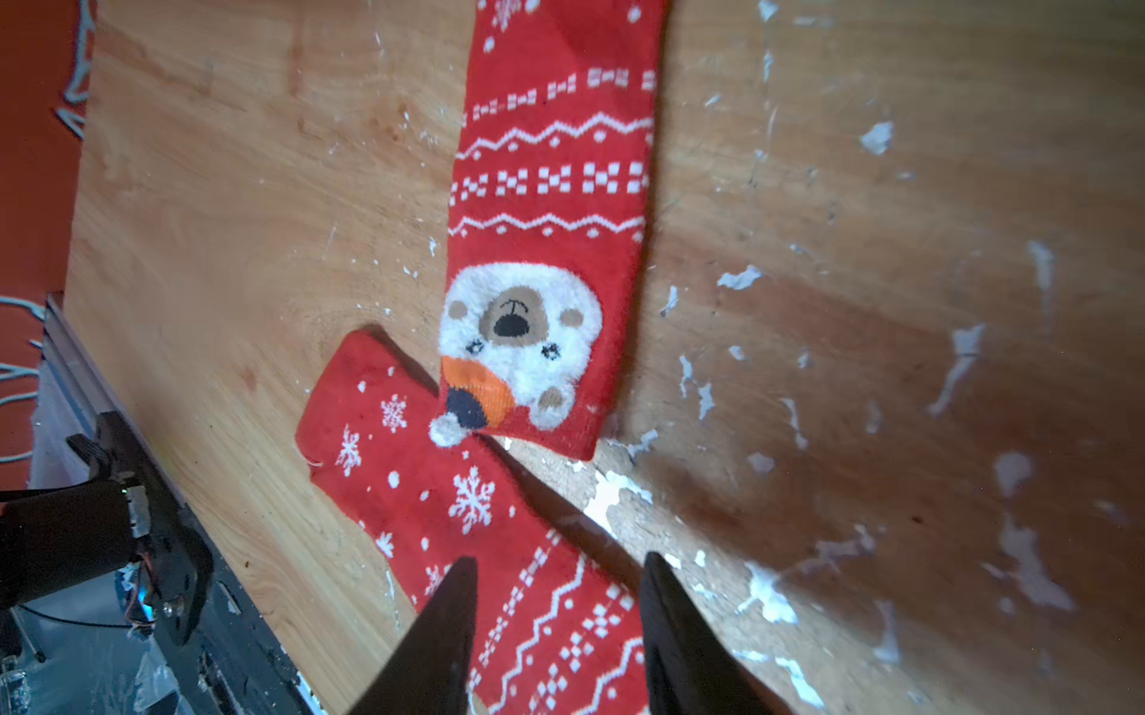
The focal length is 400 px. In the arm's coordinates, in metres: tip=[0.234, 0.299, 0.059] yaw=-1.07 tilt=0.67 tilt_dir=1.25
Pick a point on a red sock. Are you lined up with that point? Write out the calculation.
Red sock: pixel (550, 170)
Spot straight below the gripper: (626, 513)
Offset right in the picture ≈ -0.023 m
Offset up in the picture ≈ 0.108 m
Picture right, in the arm's axes = (cos(yaw), sin(yaw)) = (cos(-1.07), sin(-1.07)) = (0.480, -0.877)
Picture up, in the arm's axes = (-sin(yaw), cos(yaw)) = (0.877, 0.480)
Move = offset right × picture right + offset up × picture up = -0.023 × (0.480, -0.877) + 0.108 × (0.877, 0.480) = (0.084, 0.072) m
Target = tip + move = (0.234, 0.299) + (0.084, 0.072) = (0.318, 0.371) m
Distance to move = √(0.084² + 0.072²) = 0.111 m
Lined up (within 0.02 m)? 0.111 ≥ 0.02, so no
